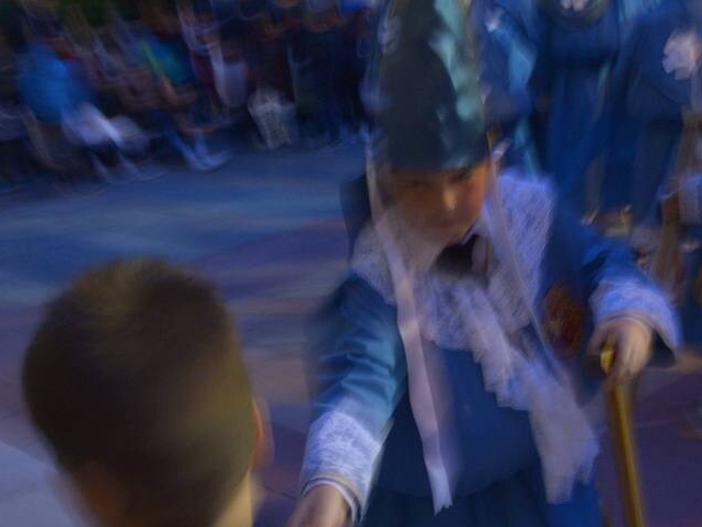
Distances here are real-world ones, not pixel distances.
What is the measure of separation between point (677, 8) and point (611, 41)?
30.6 inches

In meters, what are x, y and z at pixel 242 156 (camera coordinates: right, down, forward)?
(-1.16, -1.16, 10.78)

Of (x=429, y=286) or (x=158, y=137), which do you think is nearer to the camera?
(x=429, y=286)

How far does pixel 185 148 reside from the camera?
34.4 ft

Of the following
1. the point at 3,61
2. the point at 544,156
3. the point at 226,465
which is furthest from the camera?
the point at 3,61

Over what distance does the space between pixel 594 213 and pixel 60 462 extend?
4.49m

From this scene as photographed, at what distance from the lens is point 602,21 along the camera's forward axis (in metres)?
5.11

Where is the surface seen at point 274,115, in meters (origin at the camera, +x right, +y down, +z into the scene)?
(-0.82, -1.63, 10.92)

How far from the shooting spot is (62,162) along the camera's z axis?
9.74m

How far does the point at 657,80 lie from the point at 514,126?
0.84 meters

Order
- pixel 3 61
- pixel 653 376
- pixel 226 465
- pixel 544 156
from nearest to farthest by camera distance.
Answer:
pixel 226 465 < pixel 653 376 < pixel 544 156 < pixel 3 61

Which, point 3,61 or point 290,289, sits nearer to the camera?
point 290,289

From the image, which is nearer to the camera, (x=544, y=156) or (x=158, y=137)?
(x=544, y=156)

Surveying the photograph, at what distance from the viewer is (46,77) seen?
9925 mm

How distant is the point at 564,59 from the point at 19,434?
335cm

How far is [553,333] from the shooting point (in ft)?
5.74

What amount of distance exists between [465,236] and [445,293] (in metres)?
0.11

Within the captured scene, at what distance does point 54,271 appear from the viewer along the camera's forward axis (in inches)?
269

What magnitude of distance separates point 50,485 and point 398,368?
251 centimetres

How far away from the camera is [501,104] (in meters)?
2.11

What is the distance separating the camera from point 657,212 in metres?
4.21

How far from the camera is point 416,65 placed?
1.71 metres

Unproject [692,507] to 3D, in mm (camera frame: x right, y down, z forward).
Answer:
(1175, 840, 3127)
